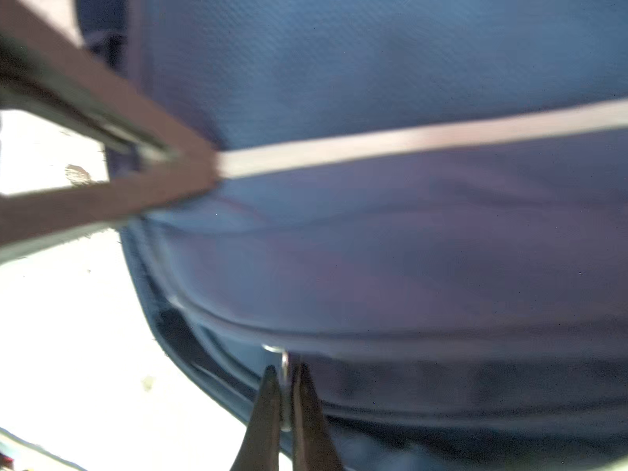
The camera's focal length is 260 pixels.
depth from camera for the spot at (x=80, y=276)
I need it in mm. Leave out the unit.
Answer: 178
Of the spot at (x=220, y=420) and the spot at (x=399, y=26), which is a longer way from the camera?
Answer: spot at (x=220, y=420)
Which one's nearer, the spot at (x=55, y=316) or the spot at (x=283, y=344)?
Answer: spot at (x=283, y=344)
